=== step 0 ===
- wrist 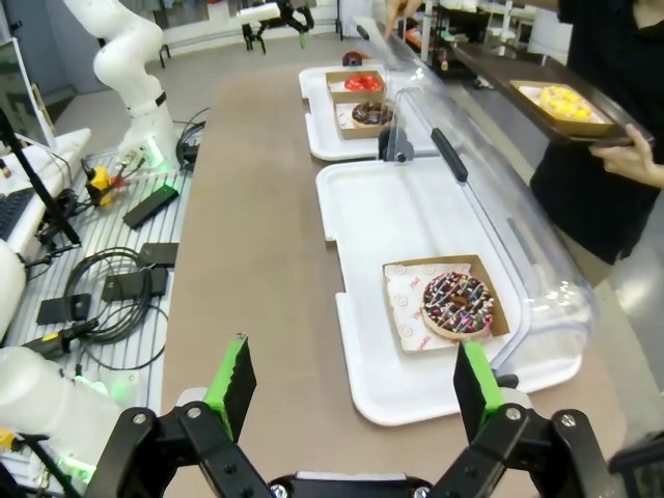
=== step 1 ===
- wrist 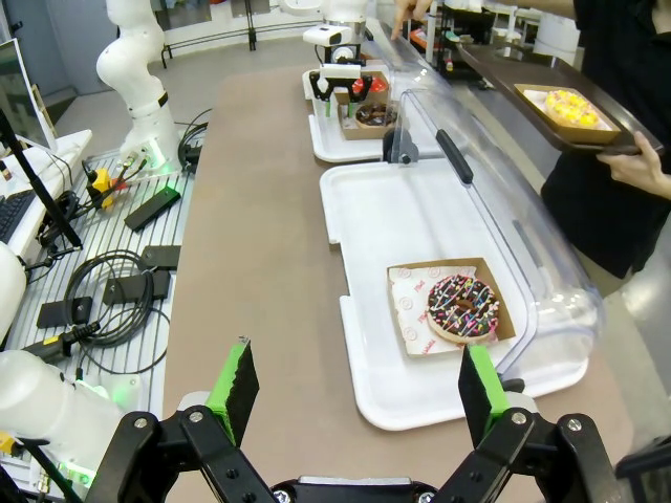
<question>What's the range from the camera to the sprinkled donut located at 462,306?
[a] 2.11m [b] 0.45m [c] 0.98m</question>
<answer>[b]</answer>
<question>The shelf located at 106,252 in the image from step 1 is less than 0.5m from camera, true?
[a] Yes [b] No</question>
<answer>[b]</answer>
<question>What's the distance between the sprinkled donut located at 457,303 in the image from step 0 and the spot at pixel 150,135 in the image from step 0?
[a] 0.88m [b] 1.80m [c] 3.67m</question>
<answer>[a]</answer>
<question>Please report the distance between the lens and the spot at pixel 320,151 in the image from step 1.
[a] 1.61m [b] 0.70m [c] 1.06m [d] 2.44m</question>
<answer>[b]</answer>
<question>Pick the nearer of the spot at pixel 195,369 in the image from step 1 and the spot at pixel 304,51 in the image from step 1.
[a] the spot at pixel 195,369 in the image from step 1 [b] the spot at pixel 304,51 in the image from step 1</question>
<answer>[a]</answer>
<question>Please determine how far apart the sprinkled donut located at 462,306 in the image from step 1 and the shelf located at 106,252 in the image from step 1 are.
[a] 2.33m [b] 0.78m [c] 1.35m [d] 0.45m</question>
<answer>[b]</answer>
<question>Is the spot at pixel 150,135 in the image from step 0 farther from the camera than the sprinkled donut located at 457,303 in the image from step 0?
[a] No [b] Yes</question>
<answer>[b]</answer>
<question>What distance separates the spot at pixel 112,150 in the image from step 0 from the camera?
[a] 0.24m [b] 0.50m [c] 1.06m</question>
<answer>[c]</answer>
